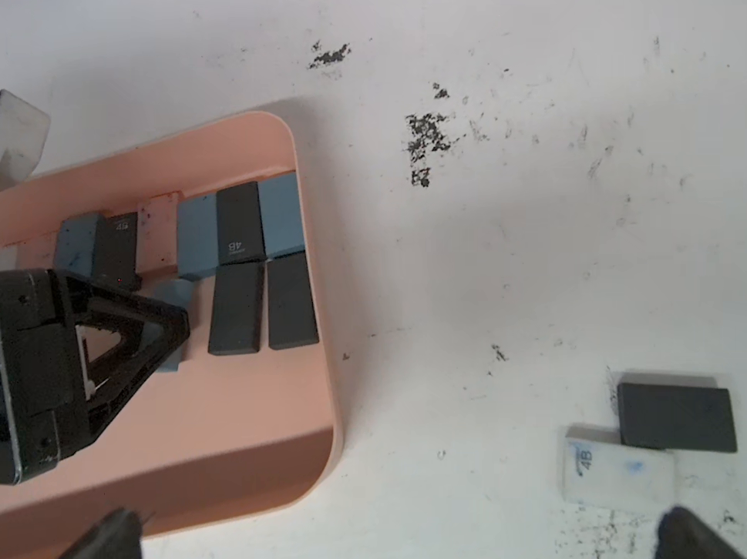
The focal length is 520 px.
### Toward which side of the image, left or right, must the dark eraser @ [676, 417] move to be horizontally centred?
left

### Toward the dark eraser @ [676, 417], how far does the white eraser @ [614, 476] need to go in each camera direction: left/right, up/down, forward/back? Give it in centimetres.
2.9 to the right; 2.2 up; 0.5 forward

